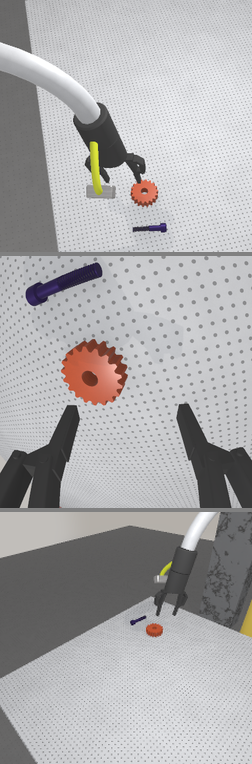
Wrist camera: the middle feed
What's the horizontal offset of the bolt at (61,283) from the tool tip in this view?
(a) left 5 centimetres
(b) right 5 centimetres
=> a
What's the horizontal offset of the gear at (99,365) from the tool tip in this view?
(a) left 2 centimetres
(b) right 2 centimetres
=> a
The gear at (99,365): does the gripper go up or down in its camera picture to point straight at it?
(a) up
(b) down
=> a
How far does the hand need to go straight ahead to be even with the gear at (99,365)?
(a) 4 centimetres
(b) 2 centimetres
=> a
